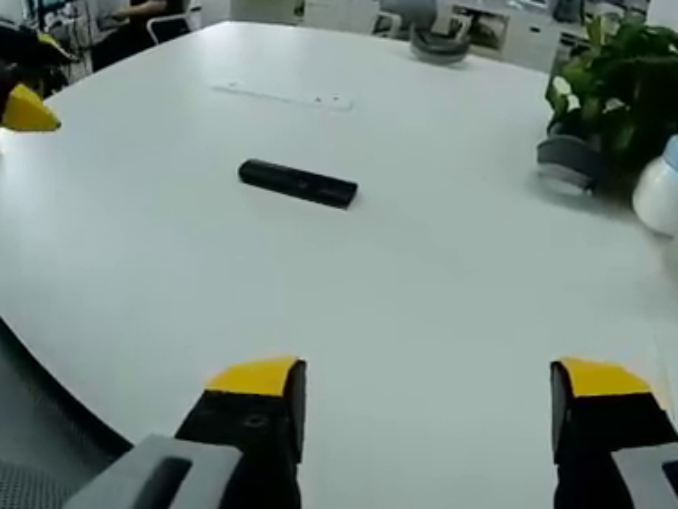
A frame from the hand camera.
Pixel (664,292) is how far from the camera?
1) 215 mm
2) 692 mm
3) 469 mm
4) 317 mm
4
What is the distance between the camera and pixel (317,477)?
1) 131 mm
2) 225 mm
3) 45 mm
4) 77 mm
2
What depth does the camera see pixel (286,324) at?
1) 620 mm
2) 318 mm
2
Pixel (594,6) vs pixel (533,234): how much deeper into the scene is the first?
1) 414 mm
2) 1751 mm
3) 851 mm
2
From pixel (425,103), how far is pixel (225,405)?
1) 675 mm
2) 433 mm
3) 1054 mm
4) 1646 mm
1
